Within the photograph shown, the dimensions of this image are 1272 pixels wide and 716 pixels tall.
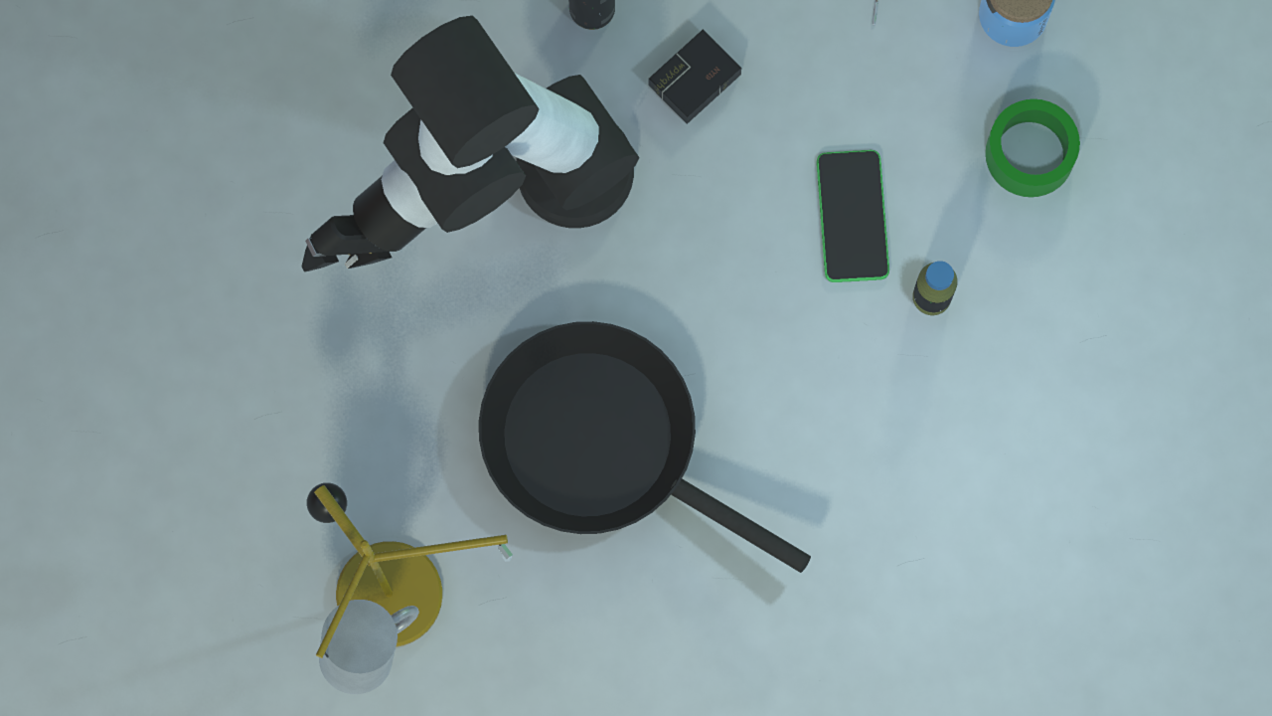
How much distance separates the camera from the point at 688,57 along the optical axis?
3714mm

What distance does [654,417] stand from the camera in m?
3.647

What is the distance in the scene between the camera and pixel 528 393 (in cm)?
365.3

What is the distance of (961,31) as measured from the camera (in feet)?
12.304

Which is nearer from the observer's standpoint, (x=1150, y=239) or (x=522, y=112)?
(x=522, y=112)

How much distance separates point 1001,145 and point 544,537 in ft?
2.218

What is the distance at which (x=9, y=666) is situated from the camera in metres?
3.590

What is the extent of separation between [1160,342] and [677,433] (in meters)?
0.554

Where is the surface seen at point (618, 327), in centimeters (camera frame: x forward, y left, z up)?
(362.7, 1.9, 3.4)

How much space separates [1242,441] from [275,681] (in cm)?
110.7

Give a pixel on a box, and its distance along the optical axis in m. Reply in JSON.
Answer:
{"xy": [695, 76], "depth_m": 3.709}

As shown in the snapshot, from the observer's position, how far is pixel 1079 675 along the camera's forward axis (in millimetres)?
3586

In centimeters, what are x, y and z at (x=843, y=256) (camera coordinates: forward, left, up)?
(368.3, -23.4, 11.5)

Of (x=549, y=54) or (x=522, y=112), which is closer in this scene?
(x=522, y=112)

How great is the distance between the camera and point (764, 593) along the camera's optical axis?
3.607 m

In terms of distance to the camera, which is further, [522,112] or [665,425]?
[665,425]

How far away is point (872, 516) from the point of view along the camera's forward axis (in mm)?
3626

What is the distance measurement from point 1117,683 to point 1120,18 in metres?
0.767
